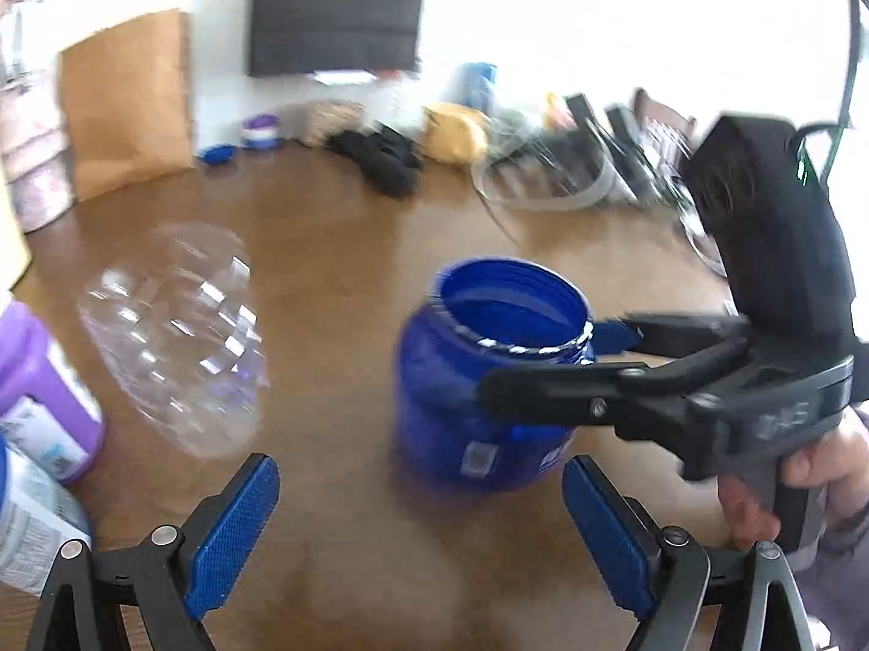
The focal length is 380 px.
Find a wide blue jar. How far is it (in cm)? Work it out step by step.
Position in the image: (491, 313)
Edges: (456, 483), (523, 261)
Size in pixels = sqrt((523 - 456)^2 + (483 - 261)^2) = 232 px
True size ≈ 10.2 cm
Distance = focal length * true size / size in pixels = 380 * 10.2 / 232 = 16.7 cm
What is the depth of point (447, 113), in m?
0.455
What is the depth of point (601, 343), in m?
0.183
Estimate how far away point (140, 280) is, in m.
0.250
